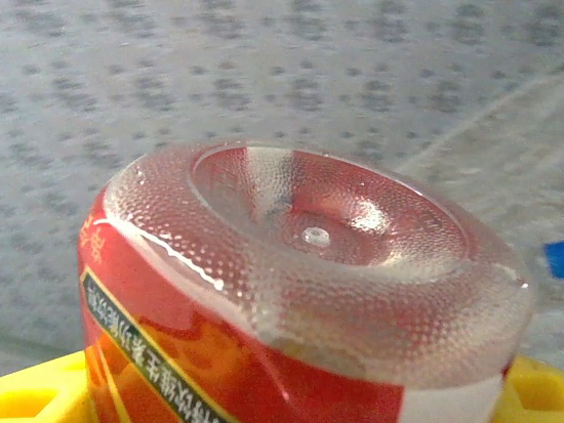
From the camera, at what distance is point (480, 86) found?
484 millimetres

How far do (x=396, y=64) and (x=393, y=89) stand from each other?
3.2 centimetres

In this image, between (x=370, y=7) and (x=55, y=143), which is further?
(x=55, y=143)

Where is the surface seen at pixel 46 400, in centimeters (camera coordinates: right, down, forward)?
(-4.1, 3.3, 6.8)

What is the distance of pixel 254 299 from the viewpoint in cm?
4.6

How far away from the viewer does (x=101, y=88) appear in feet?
1.414

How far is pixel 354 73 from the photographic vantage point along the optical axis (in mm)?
453

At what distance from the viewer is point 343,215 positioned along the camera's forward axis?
0.304ft

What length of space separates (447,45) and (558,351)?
319 mm

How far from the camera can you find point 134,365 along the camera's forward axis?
5.2cm

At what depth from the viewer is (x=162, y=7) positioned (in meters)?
0.378

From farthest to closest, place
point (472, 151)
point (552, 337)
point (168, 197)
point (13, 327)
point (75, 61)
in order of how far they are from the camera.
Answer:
point (13, 327) → point (472, 151) → point (75, 61) → point (552, 337) → point (168, 197)

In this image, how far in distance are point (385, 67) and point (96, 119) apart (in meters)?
0.337

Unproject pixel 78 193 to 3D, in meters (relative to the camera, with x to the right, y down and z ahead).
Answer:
(-0.280, -0.025, 0.539)

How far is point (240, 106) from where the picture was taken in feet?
1.534

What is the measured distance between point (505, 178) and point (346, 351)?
0.452 metres

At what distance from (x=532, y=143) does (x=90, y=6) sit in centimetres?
46.5

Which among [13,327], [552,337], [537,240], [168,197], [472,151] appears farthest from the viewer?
[13,327]

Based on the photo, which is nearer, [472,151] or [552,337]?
[552,337]

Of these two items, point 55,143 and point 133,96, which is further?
point 55,143

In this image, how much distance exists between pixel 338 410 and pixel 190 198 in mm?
37

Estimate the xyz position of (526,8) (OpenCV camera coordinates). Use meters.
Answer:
(0.254, -0.211, 0.422)

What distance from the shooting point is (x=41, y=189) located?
1.727 ft
